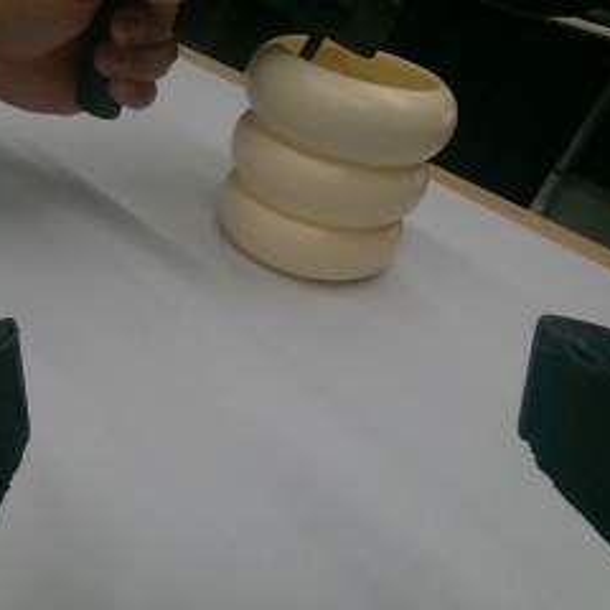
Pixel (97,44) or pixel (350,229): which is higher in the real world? pixel (97,44)
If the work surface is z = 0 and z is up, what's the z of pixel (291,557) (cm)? 0.0
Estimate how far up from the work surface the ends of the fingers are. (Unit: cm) 8.2
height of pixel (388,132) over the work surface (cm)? 8.6
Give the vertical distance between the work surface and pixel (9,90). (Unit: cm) 5.6
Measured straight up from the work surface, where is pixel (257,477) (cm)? 0.0
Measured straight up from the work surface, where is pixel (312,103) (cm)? 8.9
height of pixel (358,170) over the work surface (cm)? 6.5
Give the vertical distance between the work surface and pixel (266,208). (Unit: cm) 3.3
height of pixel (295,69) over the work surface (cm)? 9.8
